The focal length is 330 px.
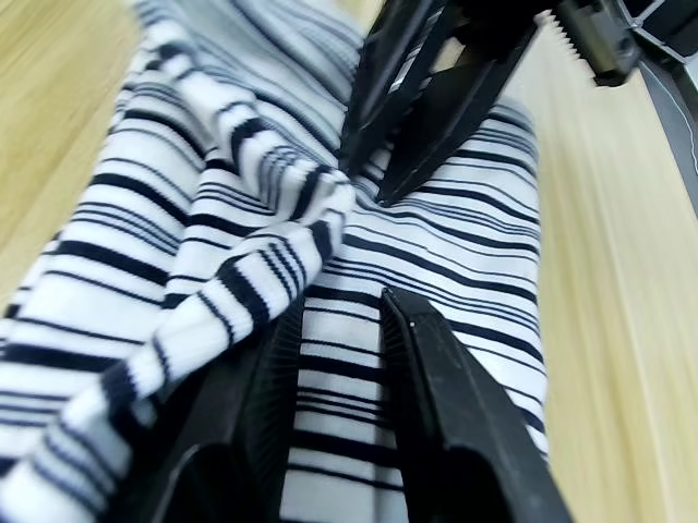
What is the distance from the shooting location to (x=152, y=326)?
73mm

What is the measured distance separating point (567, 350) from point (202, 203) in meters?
0.137

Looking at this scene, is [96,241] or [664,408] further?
[664,408]

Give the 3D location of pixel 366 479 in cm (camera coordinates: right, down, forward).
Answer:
(0.3, 4.6, 7.6)

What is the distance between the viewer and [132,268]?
0.249 feet

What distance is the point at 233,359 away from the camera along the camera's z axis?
0.196 feet

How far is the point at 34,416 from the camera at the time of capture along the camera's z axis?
61mm

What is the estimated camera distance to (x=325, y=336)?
9.0 centimetres

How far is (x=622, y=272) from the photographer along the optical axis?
0.164 meters

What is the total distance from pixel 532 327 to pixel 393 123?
83 millimetres

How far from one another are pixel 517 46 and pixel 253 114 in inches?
3.58

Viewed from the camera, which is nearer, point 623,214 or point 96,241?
point 96,241

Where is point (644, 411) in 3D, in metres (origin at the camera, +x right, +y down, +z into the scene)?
(0.118, 0.053, 0.134)

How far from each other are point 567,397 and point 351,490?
0.089 meters

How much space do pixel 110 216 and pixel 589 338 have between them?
16.9 cm

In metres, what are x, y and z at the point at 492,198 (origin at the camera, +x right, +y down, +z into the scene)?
(0.055, -0.032, 0.131)

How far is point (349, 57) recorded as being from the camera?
0.440 feet

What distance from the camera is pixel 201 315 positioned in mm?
61

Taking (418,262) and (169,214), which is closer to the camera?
(169,214)

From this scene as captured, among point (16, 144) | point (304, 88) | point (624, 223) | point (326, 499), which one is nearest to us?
point (326, 499)

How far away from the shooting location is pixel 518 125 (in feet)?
0.488

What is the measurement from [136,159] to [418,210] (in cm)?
8.8

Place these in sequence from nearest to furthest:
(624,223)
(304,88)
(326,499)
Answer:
1. (326,499)
2. (304,88)
3. (624,223)
